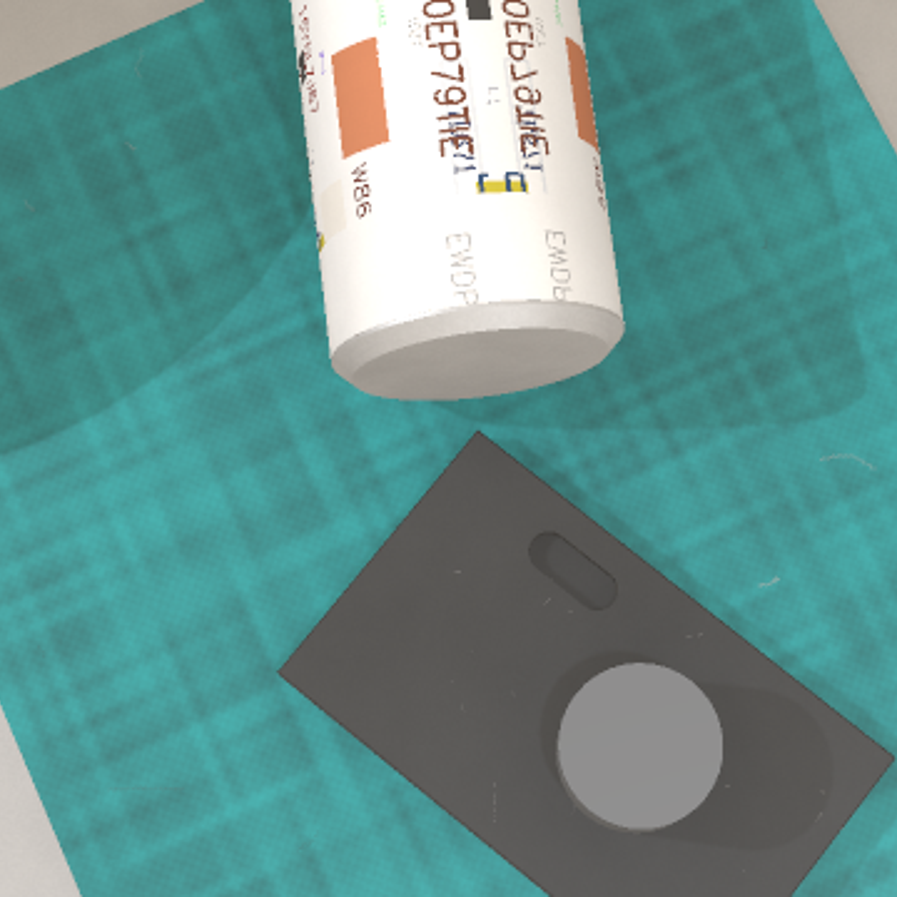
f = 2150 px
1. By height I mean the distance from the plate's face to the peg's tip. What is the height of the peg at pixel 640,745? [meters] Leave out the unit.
0.022
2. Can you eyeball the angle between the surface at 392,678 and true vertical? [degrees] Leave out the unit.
90
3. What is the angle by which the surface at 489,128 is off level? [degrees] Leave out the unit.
14
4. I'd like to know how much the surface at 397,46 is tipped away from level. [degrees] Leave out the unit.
17
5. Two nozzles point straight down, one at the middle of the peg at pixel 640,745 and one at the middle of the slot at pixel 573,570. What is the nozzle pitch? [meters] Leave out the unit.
0.044
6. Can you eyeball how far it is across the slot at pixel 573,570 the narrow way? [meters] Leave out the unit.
0.010
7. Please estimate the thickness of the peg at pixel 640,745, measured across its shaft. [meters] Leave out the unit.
0.036
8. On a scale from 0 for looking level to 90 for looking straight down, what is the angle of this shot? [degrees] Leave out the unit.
77
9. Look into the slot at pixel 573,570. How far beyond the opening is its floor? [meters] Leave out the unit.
0.004
